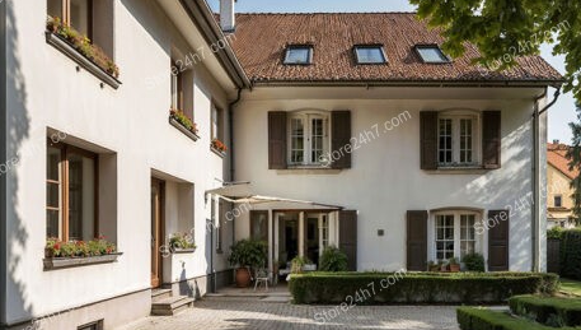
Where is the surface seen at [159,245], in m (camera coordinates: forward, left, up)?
(12.91, 2.89, -1.77)

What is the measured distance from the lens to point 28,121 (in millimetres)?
6978

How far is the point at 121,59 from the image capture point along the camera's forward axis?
9938 millimetres

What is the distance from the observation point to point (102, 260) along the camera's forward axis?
8.78m

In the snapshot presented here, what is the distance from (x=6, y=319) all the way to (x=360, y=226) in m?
13.2

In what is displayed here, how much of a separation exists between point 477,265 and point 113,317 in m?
12.1

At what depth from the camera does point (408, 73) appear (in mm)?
18334

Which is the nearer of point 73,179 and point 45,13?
point 45,13

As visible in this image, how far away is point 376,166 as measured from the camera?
18.6 metres

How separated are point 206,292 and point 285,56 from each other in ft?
27.6

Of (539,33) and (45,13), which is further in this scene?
(539,33)

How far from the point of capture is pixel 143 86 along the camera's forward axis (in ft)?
36.0

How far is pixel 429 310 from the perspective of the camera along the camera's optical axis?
1352cm

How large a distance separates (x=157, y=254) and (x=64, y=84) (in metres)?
5.55

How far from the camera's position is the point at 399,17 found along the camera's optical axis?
2293 cm

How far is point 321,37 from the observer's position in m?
21.1

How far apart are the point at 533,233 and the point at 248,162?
30.2 ft

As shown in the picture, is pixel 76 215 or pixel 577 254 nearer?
pixel 76 215

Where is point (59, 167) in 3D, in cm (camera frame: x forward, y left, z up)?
(836, 331, -4)

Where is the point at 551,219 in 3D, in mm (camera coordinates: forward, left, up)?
(52401, -22889, -4833)

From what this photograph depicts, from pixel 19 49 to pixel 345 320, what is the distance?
25.5 feet

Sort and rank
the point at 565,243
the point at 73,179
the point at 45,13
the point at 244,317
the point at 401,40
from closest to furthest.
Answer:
the point at 45,13 → the point at 73,179 → the point at 244,317 → the point at 401,40 → the point at 565,243

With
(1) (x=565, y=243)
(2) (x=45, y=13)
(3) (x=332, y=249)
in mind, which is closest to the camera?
(2) (x=45, y=13)
